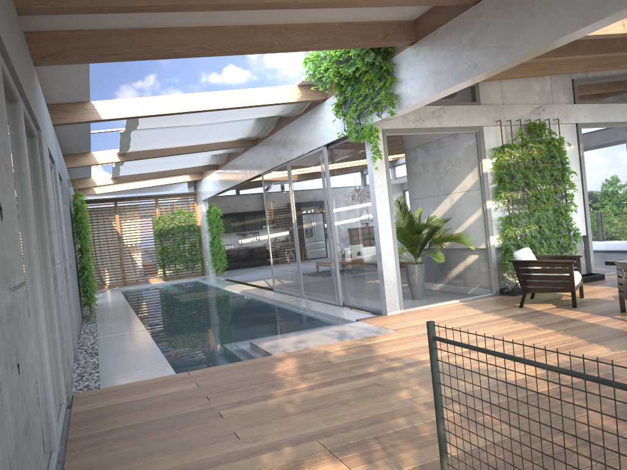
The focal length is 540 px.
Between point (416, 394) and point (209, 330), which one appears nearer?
point (416, 394)

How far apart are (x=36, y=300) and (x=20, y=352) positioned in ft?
5.06

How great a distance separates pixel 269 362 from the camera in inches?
222

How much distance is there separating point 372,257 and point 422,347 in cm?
268

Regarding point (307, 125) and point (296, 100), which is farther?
point (307, 125)

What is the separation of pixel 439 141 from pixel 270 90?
8.94 feet

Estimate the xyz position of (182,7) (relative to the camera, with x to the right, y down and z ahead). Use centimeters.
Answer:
(-103, -180, 429)

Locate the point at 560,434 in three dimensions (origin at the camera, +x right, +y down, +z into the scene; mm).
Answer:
(1440, 1165, 3166)

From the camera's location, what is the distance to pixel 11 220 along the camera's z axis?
2.40m

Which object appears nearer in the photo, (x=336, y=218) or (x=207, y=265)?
(x=336, y=218)

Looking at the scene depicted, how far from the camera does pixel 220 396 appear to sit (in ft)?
15.2

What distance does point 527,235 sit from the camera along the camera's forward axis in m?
8.77

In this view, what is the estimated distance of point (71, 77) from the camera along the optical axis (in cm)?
637

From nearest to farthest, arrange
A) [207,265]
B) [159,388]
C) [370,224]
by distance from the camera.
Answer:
[159,388] < [370,224] < [207,265]

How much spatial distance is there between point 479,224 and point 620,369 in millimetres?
4354

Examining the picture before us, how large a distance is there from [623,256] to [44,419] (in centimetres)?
948

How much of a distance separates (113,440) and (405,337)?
11.1ft

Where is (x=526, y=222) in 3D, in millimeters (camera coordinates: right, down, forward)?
(3357, -198, 8567)

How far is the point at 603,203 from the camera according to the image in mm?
9450

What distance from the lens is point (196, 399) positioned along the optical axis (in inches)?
181

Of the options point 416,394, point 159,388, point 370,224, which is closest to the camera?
point 416,394

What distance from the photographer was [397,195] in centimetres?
789

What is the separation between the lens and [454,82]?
585 centimetres
